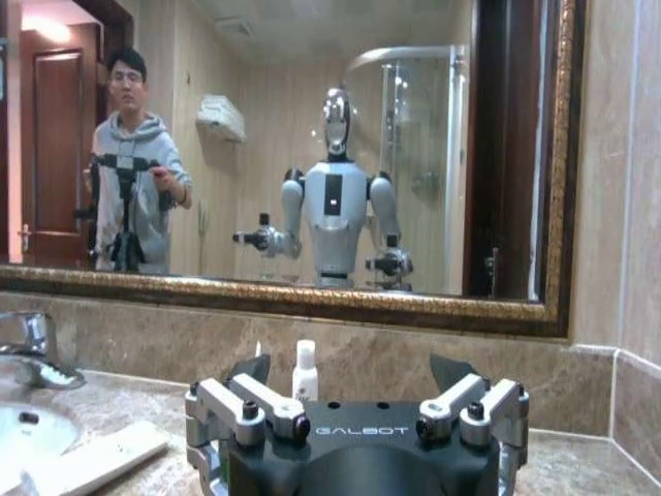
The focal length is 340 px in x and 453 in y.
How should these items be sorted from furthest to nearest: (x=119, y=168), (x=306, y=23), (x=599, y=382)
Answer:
1. (x=306, y=23)
2. (x=119, y=168)
3. (x=599, y=382)

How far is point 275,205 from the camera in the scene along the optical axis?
303.5 cm

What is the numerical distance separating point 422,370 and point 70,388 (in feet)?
2.372

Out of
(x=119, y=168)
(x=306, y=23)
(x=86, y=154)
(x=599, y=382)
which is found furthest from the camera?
(x=306, y=23)

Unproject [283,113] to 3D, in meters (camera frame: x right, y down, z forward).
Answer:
(-0.465, -1.018, 3.226)

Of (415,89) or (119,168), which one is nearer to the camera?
(119,168)

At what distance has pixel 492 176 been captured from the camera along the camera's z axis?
1.633 meters

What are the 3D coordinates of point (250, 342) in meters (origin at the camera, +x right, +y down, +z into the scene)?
(-0.172, 0.139, 0.709)

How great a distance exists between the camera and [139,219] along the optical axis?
5.696 ft

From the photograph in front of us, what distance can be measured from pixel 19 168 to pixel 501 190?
9.691ft

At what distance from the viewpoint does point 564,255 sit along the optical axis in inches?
23.70

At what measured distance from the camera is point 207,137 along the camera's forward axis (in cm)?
271.8

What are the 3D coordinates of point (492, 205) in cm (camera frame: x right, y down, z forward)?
(78.1, -18.1, 163.2)

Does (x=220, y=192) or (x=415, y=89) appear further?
(x=220, y=192)

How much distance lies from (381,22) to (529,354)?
2532 millimetres

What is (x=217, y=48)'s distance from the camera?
9.297 ft

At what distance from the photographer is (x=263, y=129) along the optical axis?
10.663ft

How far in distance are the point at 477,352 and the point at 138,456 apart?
1.878 feet

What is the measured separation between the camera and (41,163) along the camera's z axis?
2.262m

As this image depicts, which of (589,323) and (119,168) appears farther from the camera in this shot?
(119,168)

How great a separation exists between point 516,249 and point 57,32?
2968 mm

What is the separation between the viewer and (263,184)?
3.234 m

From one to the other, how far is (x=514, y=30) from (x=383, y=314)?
53.23 inches
